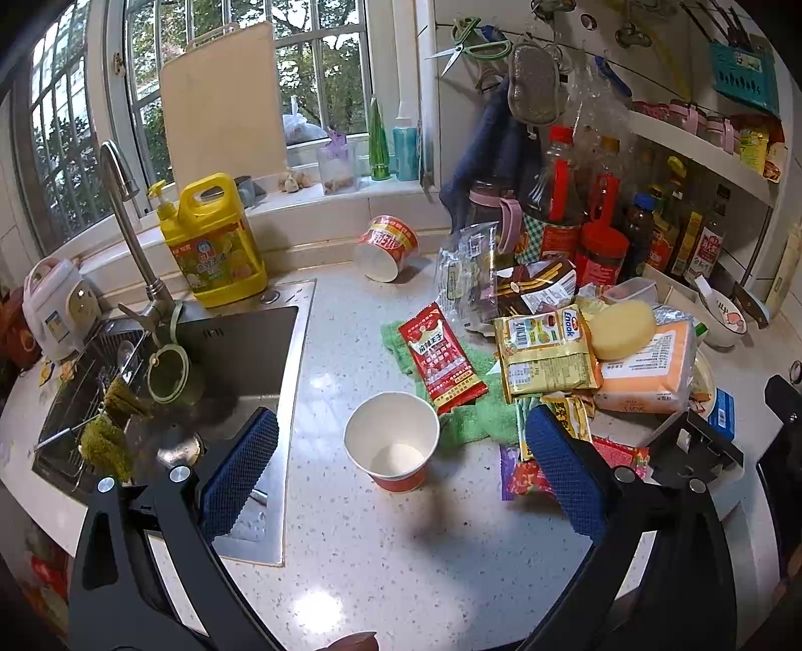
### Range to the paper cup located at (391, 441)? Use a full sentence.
Judging by eye, the paper cup located at (391, 441) is 28.6 centimetres from the camera.

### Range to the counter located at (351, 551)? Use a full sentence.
Judging by eye, the counter located at (351, 551) is 21.0 centimetres from the camera.

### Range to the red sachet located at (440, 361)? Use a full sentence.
Judging by eye, the red sachet located at (440, 361) is 33.2 centimetres from the camera.

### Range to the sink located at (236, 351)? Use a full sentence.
Judging by eye, the sink located at (236, 351) is 51.2 centimetres from the camera.

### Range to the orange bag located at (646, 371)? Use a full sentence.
Judging by eye, the orange bag located at (646, 371) is 21.7 centimetres from the camera.

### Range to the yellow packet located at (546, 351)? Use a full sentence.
Judging by eye, the yellow packet located at (546, 351) is 28.1 centimetres from the camera.

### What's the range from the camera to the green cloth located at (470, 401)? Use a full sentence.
The green cloth located at (470, 401) has a depth from the camera of 29.5 centimetres.

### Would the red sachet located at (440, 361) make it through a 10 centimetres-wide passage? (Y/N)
Y

